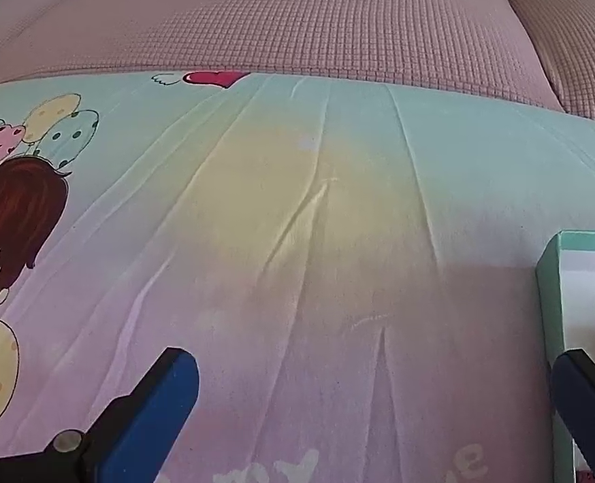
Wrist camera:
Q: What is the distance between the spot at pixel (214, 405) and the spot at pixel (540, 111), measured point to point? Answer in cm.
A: Around 28.6 cm.
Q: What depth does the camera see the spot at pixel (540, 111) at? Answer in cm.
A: Around 26.0 cm.
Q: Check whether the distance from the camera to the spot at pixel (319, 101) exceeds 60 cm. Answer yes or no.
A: No.
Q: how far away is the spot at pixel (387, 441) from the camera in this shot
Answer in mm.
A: Around 148 mm.
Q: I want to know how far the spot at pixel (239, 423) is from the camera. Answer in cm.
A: Around 15.9 cm.
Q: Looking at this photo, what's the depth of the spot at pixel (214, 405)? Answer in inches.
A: Around 6.5 in.
